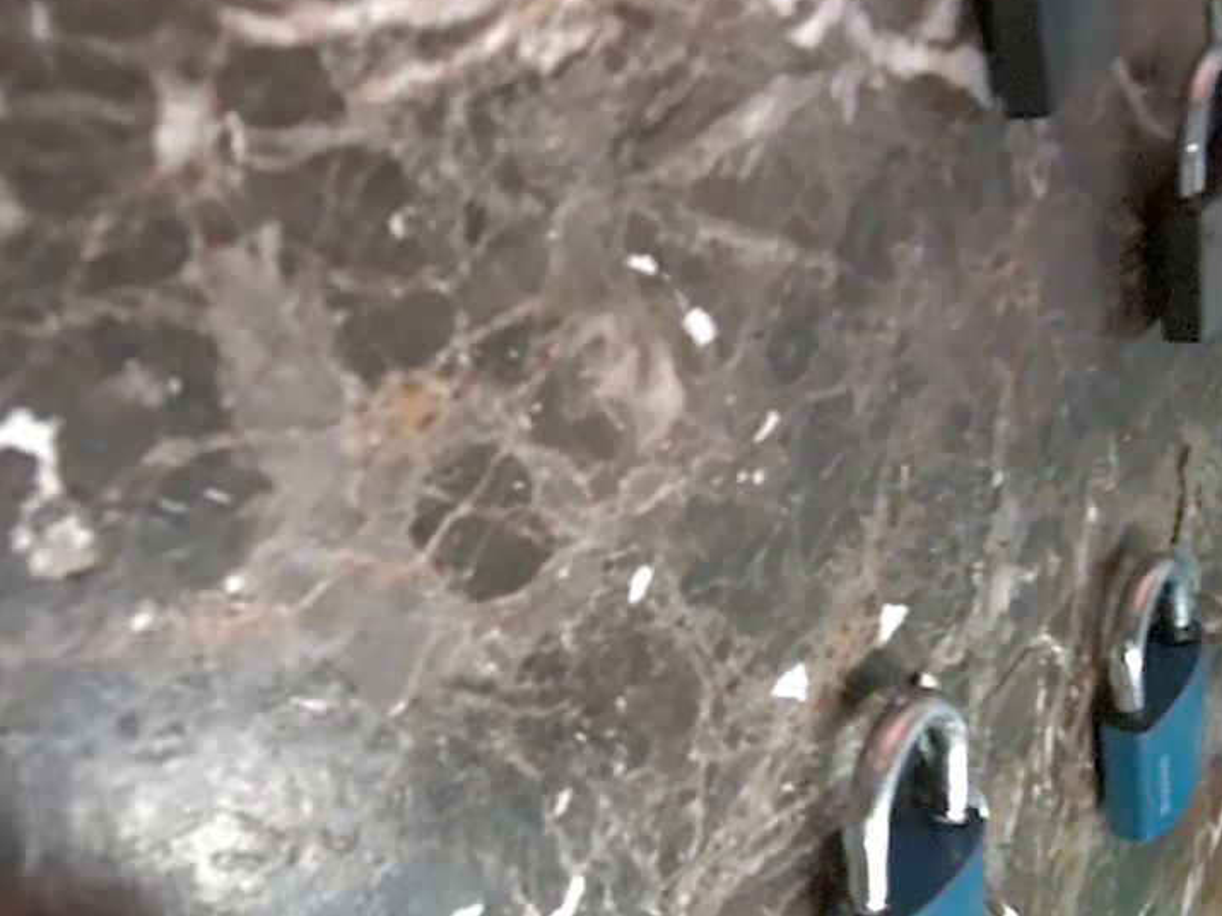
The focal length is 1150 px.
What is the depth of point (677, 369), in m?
0.134
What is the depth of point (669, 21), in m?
0.122
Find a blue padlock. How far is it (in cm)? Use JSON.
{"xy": [1161, 669], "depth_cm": 26.0}
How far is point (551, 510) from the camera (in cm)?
12.3
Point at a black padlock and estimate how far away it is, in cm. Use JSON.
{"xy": [1207, 234], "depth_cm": 22.2}
